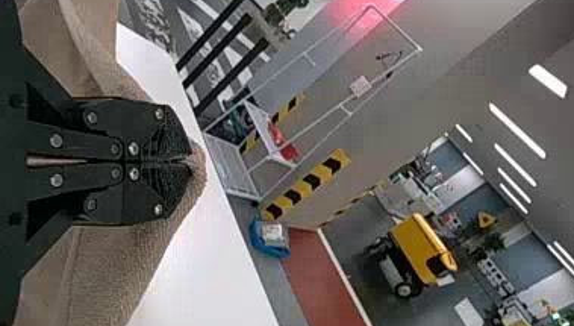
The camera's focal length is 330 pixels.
[INFO] the surface at (476, 305) distance to camera: 7.2 m
[INFO] camera range to the surface at (302, 70): 2.7 m
[INFO] the surface at (164, 91) z-depth: 0.9 m
[INFO] dist the surface at (302, 70) to the surface at (164, 91): 1.9 m
